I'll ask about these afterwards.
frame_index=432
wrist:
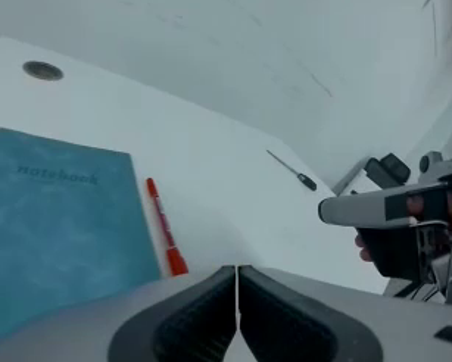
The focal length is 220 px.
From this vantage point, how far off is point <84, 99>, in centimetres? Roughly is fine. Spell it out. twenty-nine centimetres
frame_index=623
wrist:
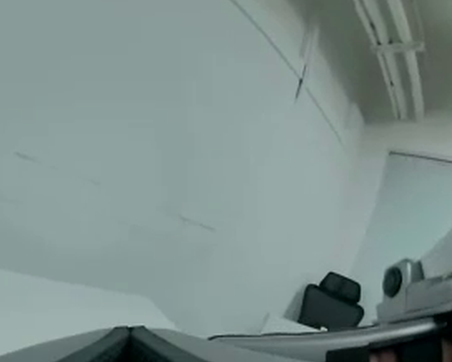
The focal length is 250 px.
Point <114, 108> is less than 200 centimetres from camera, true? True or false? true
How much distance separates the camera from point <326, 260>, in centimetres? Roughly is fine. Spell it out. two hundred forty-four centimetres
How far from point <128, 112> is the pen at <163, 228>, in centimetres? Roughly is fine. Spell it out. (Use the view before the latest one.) twenty-three centimetres
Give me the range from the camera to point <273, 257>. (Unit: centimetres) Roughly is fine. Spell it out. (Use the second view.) one hundred seventy-four centimetres
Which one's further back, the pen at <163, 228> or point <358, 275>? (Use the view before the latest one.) point <358, 275>
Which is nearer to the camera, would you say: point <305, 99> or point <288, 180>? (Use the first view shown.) point <288, 180>
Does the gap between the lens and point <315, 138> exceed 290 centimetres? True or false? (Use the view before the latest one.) false
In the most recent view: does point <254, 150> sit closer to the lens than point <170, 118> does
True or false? false
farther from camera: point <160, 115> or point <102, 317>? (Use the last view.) point <160, 115>
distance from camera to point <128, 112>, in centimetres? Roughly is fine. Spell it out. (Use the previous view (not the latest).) thirty-four centimetres
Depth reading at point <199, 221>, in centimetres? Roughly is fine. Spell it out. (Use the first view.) twenty-six centimetres
